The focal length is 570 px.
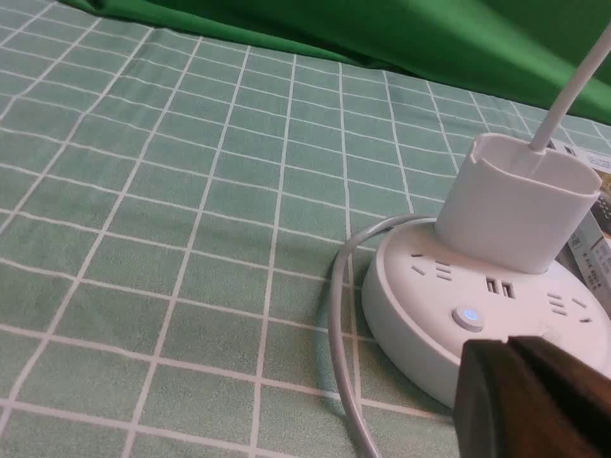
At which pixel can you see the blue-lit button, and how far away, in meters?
(468, 317), 0.289 meters

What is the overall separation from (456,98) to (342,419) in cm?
43.0

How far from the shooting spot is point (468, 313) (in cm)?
29.1

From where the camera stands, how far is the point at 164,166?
1.285 ft

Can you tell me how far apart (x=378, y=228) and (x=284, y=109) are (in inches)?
6.76

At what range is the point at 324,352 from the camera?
295 millimetres

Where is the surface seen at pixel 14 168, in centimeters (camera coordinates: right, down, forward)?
(-18.0, -3.7, 35.3)

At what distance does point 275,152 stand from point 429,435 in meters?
0.244

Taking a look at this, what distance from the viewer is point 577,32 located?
589 mm

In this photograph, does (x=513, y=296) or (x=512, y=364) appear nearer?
(x=512, y=364)

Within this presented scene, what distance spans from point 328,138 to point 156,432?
0.300 meters

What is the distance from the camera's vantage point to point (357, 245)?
36.6 cm

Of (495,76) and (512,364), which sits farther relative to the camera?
(495,76)

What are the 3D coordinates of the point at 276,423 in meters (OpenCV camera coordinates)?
(-0.013, 0.087, 0.255)

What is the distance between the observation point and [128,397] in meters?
0.248

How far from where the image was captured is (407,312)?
0.291 metres

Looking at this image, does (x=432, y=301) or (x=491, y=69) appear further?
(x=491, y=69)

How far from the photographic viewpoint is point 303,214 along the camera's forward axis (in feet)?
1.264
